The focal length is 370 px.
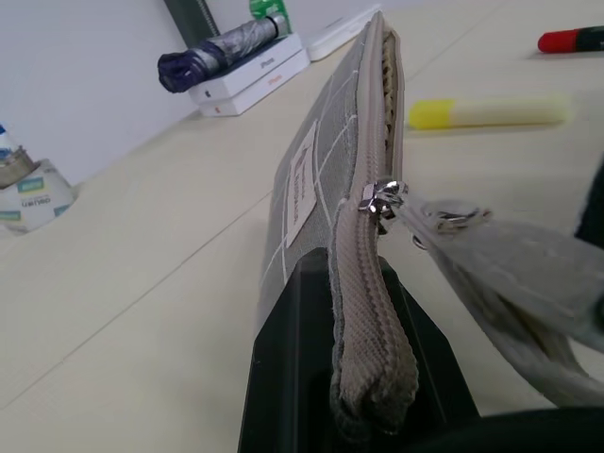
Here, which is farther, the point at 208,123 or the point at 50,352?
the point at 208,123

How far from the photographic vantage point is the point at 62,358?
0.236 metres

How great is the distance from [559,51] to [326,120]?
28.6 centimetres

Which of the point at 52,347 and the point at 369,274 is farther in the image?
the point at 52,347

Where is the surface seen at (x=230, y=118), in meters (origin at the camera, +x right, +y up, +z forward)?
(-0.098, 0.157, 0.525)

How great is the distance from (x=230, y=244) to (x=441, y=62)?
0.981ft

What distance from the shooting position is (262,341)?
0.067m

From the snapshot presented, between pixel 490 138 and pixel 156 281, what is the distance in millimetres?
253

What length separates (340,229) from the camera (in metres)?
0.077

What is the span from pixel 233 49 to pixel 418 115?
34.7 cm

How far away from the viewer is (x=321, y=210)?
123mm

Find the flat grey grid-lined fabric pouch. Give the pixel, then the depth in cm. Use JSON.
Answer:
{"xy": [326, 170], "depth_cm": 12.9}

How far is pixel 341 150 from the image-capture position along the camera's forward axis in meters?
0.119

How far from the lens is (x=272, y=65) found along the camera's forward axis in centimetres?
54.2

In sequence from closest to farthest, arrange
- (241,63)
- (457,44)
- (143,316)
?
(143,316)
(457,44)
(241,63)

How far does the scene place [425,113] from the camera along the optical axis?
293 mm

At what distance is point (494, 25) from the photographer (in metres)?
0.418

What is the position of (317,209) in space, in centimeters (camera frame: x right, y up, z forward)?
(0.6, 0.7, 12.8)
